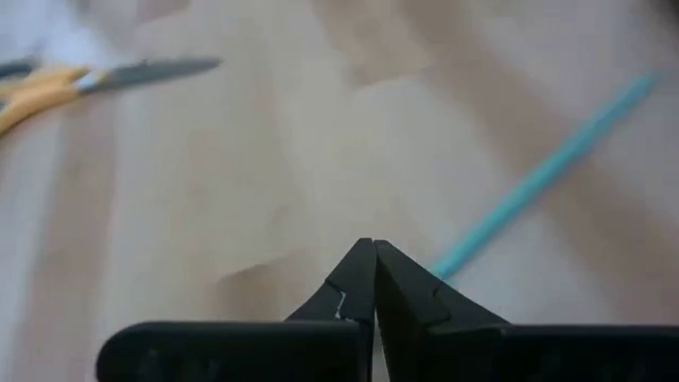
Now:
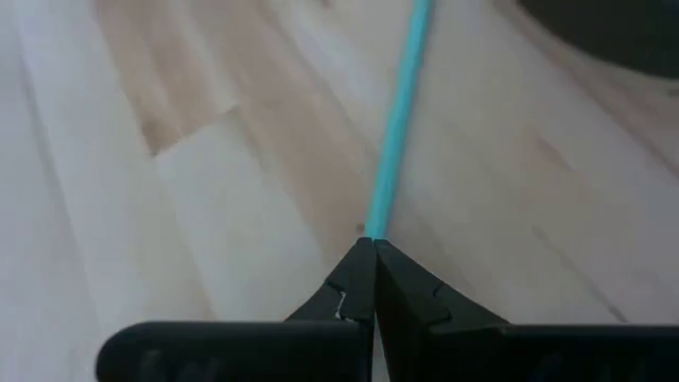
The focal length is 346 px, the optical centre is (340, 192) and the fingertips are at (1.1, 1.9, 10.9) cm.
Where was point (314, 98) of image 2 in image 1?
[513, 69]
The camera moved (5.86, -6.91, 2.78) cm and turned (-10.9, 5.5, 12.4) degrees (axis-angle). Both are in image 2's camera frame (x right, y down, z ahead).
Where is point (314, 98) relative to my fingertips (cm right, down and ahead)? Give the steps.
Match in image 1: (513, 69)
Lens distortion: small
Without the rotation = (513, 69) rotated by (10.9, -5.5, -12.4) degrees = (449, -38)
Disparity in y = -38 - 98 = -136 px
Pixels from centre = -38 - 192 = -230 px
Depth = (focal length · move down - pixels from centre · move ahead) / disparity = (346 · (-6.91) - (-230) · 2.78) / (-136) = (-2390.86 - (-639.4)) / (-136) = -1751.46 / (-136) = 12.9 cm
Right of the camera = (x - centre x) · depth / focal length = (314 - 340) · 12.9 / 346 = -1.0 cm
Down from the camera = (y - centre y) · depth / focal length = (98 - 192) · 12.9 / 346 = -3.5 cm
Offset = (right, down, depth) - fingertips = (-1.0, -3.5, 12.9) - (1.1, 1.9, 10.9) = (-2.1, -5.4, 2.0) cm
Would closing now pinch that exact spot? no
